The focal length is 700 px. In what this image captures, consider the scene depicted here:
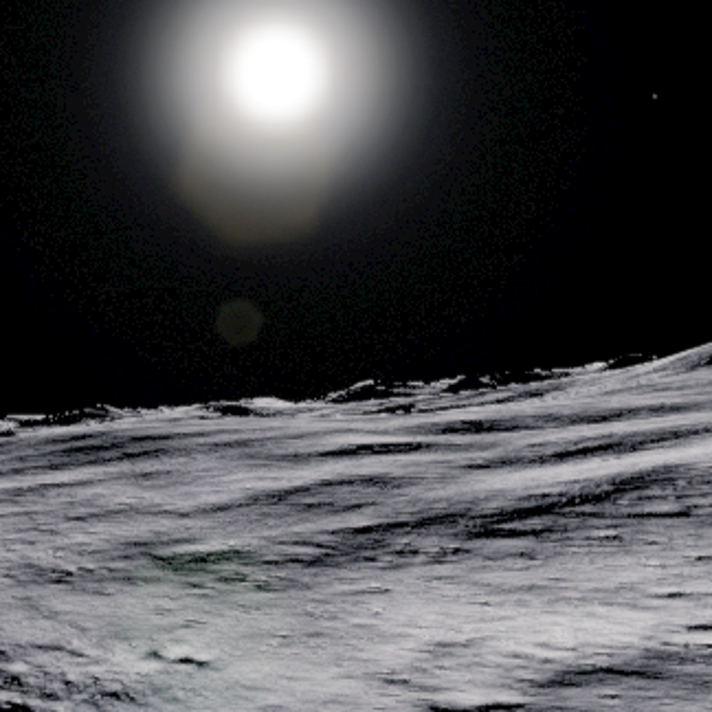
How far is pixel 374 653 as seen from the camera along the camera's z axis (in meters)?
19.1

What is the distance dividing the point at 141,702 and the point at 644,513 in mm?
23457

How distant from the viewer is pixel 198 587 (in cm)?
2640

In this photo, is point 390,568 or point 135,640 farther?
point 390,568

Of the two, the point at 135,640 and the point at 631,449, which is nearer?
the point at 135,640

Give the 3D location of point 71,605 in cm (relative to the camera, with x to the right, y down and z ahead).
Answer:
(-1059, 941, 2427)

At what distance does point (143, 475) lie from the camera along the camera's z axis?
6486 cm

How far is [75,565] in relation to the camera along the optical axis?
29.7 meters

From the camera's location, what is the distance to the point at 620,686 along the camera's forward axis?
16.4 meters

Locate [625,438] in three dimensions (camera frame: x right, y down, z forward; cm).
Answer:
(1989, 672, 5814)

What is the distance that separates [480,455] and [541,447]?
5.08 metres

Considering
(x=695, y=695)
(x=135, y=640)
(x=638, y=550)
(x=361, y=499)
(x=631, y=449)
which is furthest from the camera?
(x=631, y=449)

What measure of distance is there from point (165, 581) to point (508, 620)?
1357 centimetres

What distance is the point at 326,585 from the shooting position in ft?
86.8

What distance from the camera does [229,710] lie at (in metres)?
15.9

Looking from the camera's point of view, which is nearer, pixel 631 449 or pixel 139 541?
pixel 139 541

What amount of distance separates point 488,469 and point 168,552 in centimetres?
2836

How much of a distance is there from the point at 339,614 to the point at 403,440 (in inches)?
2086

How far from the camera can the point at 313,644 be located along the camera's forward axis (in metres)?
20.0

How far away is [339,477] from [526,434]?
84.7 feet

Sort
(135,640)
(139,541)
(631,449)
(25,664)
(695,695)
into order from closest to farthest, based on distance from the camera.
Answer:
1. (695,695)
2. (25,664)
3. (135,640)
4. (139,541)
5. (631,449)

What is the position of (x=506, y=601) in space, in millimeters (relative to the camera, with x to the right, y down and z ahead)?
(4598, 7973, 23299)

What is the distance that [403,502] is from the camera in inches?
1625
